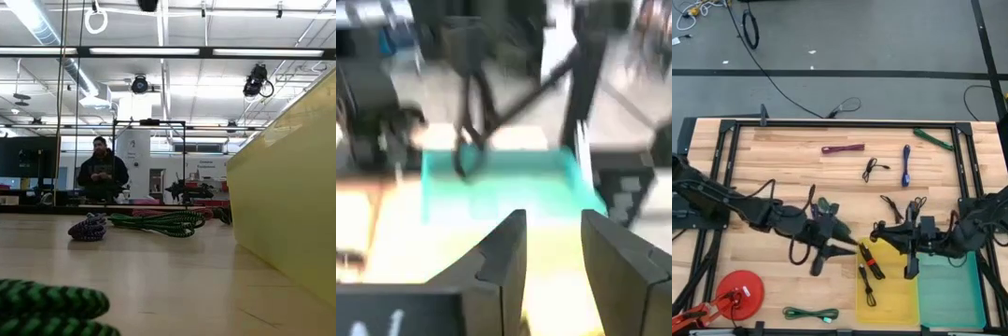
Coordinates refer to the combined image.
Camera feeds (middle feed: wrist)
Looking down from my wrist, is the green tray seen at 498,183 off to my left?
yes
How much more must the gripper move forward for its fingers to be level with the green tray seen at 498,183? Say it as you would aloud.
forty-two centimetres
